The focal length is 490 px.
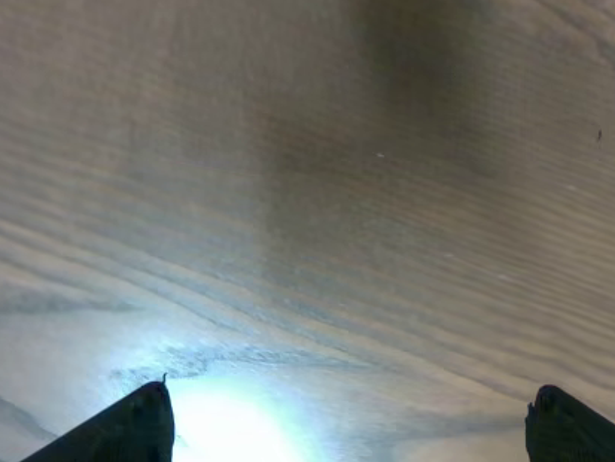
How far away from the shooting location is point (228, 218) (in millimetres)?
225

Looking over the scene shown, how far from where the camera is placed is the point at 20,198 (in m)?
0.22

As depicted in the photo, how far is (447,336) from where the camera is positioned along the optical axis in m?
0.23

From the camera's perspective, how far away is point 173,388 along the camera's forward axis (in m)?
0.22

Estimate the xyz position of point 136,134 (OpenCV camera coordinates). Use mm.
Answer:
(-75, -43, 223)

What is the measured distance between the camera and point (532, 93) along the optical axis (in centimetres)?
23.5

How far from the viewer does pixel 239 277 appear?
225mm

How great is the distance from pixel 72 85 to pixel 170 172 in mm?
56

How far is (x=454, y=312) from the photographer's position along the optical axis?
23.1 cm

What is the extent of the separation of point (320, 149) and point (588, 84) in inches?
5.67

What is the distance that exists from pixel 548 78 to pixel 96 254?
0.23m

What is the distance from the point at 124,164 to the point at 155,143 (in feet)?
0.05

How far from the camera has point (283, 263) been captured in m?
0.23

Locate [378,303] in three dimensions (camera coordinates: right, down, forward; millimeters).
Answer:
(34, 35, 228)

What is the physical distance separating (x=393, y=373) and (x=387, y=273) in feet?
0.16

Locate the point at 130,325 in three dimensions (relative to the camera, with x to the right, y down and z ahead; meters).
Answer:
(-0.078, 0.042, 0.221)

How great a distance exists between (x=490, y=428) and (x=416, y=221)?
4.34 inches

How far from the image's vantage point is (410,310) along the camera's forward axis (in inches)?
9.03
